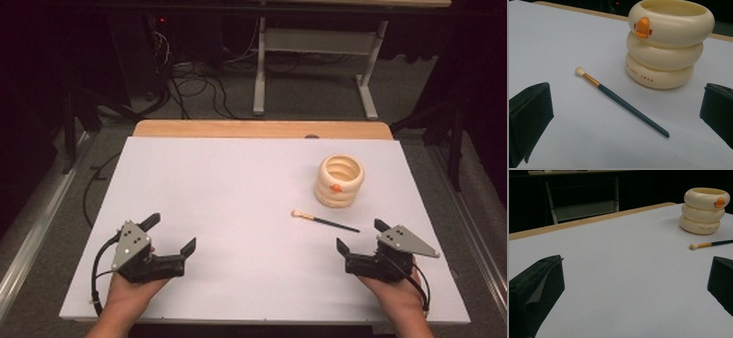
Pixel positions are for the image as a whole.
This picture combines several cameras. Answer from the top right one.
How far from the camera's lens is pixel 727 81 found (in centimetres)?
24.6

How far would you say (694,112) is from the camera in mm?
195

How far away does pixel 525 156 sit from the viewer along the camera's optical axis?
0.06m

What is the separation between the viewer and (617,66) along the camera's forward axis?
0.850ft

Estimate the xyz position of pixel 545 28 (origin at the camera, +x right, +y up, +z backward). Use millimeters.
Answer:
(-189, 138, -367)

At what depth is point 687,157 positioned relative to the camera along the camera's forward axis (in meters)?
0.15

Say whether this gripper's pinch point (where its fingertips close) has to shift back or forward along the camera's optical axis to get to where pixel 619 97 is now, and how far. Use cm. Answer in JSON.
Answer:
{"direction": "forward", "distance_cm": 8.6}

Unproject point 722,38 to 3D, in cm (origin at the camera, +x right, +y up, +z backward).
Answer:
(26.3, 11.8, -40.7)

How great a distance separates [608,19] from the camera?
437mm

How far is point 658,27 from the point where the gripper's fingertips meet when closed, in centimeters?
8.8

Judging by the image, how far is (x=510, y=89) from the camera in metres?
0.20

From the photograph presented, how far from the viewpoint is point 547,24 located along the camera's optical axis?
387 millimetres

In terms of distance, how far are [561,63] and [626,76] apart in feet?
0.38

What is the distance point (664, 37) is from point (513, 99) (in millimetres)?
148

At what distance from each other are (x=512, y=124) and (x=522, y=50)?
285 mm

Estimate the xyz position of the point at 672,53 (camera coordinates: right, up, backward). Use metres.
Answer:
(0.059, 0.035, -0.179)

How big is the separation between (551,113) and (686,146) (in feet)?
0.46

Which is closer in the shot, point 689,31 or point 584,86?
point 689,31

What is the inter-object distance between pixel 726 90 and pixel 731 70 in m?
0.24

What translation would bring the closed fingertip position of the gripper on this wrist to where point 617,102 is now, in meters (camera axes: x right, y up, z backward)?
(-0.008, -0.017, -0.084)

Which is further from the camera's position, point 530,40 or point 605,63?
point 530,40

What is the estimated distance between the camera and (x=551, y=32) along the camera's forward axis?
35.0 cm

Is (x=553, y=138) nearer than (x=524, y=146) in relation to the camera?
No

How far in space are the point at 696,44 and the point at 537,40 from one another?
30.6 centimetres

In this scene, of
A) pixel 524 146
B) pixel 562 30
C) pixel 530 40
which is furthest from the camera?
pixel 562 30

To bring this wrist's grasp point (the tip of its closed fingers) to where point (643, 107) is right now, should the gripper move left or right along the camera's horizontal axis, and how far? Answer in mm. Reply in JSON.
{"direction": "right", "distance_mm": 24}

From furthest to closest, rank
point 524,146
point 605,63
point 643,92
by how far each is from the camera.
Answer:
point 605,63
point 643,92
point 524,146
